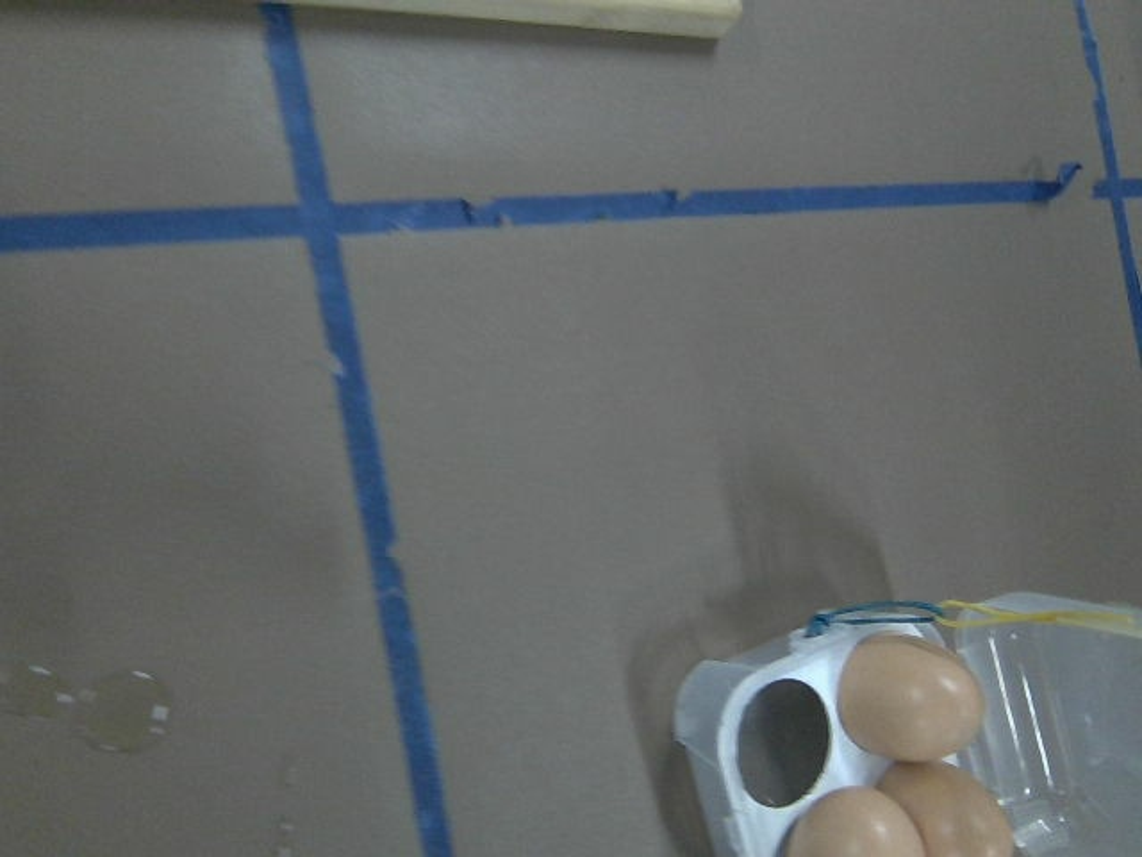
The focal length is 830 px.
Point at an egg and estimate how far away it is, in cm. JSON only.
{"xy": [910, 697], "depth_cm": 27.4}
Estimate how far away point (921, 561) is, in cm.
34.8
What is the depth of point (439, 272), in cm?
27.2
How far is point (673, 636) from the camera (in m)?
0.297
